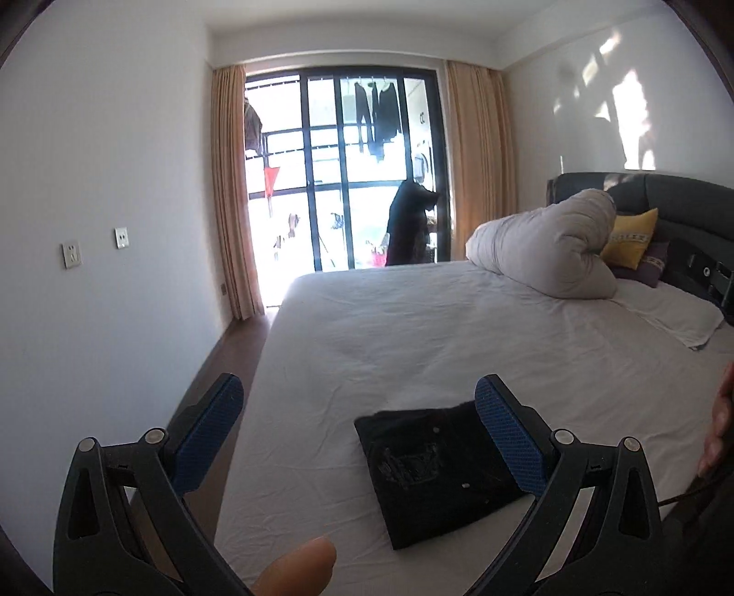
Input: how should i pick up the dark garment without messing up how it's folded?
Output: grip all the layers together at a folded edge and lift it slowly while keeping it level.
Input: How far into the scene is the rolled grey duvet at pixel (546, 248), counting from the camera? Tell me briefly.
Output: Somewhere near 103.1 cm.
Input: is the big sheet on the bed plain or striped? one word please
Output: plain
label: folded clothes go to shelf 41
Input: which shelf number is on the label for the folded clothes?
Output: shelf 41
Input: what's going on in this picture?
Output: a gripper is held over a bed in a bright bedroom, with a dark folded garment lying on the sheet in front of it.
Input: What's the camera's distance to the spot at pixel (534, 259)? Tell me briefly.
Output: That's 110.6 cm.
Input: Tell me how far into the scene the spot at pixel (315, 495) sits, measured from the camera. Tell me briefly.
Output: Maybe 34.5 cm.
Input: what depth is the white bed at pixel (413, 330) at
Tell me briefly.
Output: 88.7 cm.
